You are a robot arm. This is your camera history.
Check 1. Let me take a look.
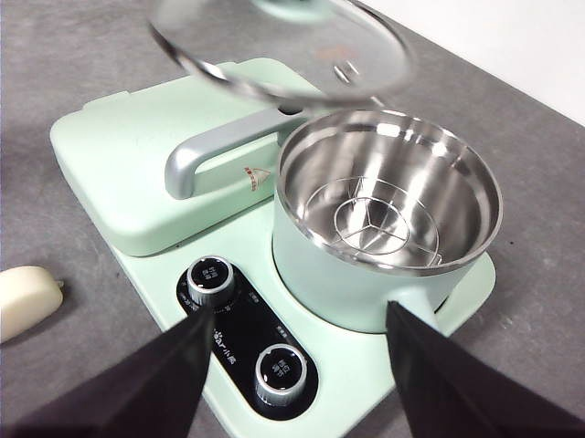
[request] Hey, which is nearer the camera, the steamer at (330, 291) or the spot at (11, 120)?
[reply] the steamer at (330, 291)
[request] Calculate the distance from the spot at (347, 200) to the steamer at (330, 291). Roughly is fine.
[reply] 91 mm
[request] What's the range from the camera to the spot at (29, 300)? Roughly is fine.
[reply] 314 mm
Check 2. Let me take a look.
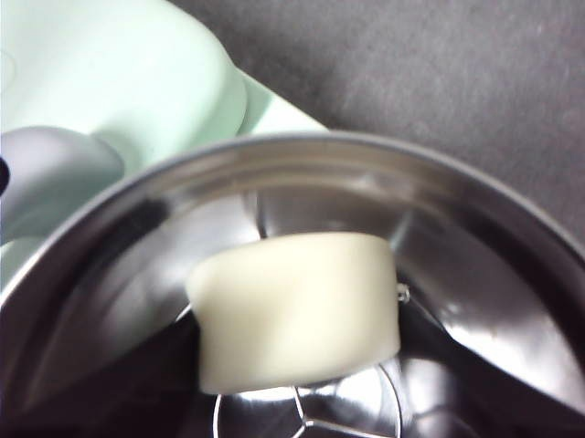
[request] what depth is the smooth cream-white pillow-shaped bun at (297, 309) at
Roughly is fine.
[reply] 96 mm
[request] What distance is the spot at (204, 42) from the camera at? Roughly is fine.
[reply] 156 mm
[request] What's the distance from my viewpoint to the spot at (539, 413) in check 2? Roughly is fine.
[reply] 68 mm
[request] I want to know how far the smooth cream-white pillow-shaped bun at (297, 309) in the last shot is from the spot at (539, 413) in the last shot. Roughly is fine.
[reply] 50 mm
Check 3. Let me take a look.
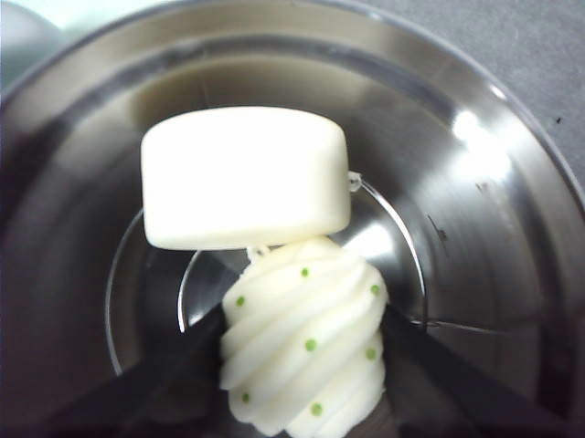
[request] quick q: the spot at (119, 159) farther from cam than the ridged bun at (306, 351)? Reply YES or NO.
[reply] YES
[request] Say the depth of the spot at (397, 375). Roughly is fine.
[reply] 100 mm
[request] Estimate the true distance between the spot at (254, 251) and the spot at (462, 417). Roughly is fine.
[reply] 66 mm
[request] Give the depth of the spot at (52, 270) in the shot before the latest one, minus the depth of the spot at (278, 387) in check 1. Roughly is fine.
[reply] -162 mm
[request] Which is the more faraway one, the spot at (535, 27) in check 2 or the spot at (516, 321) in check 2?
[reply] the spot at (535, 27) in check 2
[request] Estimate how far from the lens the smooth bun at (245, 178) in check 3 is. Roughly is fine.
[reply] 102 mm
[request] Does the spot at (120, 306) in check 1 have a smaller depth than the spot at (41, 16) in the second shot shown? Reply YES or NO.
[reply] NO
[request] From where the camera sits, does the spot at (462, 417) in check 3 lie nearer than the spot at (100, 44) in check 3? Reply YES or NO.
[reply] YES
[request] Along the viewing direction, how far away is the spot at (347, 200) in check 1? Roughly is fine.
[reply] 337 mm
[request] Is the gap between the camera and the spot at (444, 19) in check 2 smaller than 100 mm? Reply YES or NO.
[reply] NO
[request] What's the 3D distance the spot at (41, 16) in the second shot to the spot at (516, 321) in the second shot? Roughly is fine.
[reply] 190 mm
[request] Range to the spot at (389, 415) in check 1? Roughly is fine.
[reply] 319 mm
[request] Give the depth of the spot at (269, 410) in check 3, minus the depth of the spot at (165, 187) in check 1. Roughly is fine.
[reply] -226 mm
